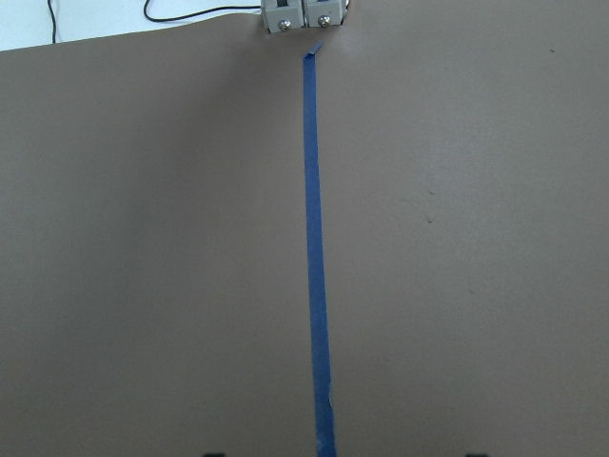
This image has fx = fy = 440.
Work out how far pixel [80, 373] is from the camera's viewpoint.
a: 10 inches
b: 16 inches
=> a
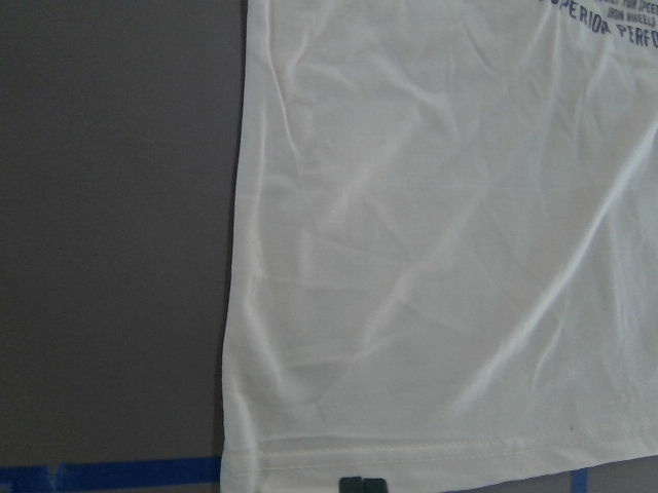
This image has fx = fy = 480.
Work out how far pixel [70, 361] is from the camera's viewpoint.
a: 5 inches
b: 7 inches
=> b
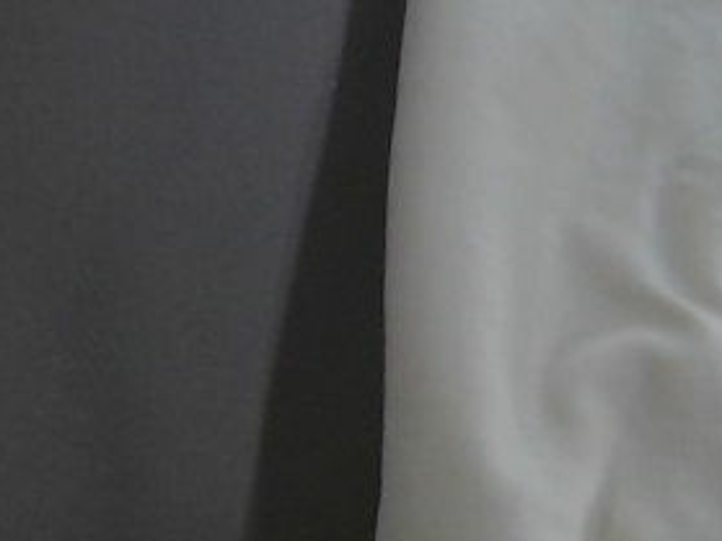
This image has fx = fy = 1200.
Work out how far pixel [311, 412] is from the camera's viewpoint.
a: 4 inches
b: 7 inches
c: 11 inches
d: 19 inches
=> b
